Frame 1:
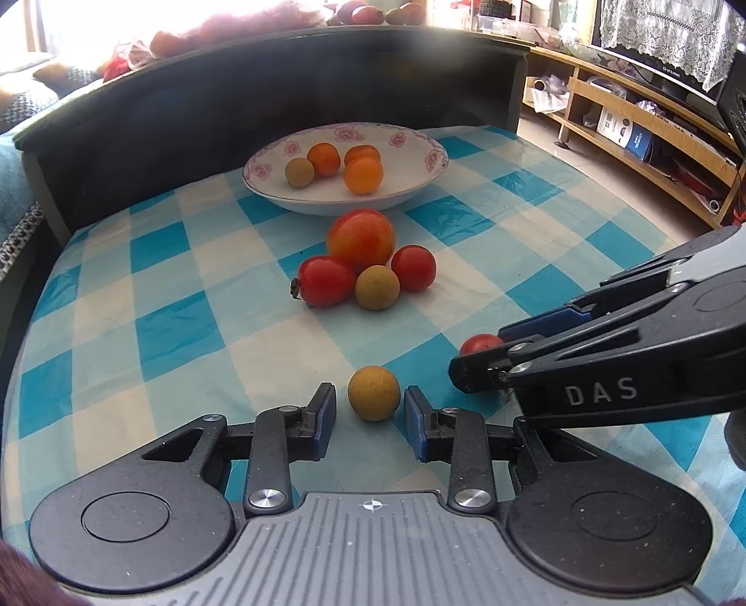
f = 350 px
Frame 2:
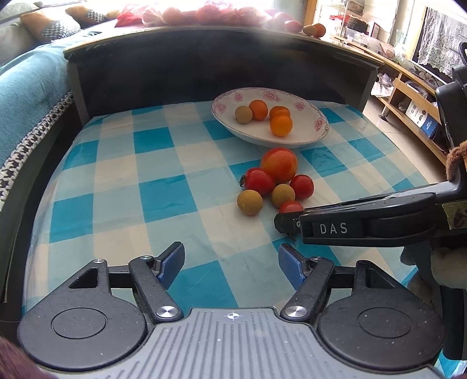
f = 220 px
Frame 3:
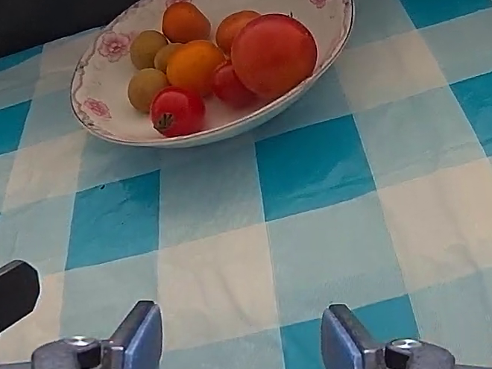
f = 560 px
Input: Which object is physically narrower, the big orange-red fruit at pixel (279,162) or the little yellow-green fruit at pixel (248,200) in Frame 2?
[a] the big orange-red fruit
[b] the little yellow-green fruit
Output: b
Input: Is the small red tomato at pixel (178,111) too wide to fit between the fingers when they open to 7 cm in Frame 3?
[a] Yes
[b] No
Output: b
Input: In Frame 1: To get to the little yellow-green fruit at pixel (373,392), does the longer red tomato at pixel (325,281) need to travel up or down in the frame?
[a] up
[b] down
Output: b
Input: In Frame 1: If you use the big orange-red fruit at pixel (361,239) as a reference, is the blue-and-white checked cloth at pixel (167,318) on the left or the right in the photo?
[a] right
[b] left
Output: b
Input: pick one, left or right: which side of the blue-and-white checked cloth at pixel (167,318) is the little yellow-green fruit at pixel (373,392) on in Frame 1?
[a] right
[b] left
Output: a
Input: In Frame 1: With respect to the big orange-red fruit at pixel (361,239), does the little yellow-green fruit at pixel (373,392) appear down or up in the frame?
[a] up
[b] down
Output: b
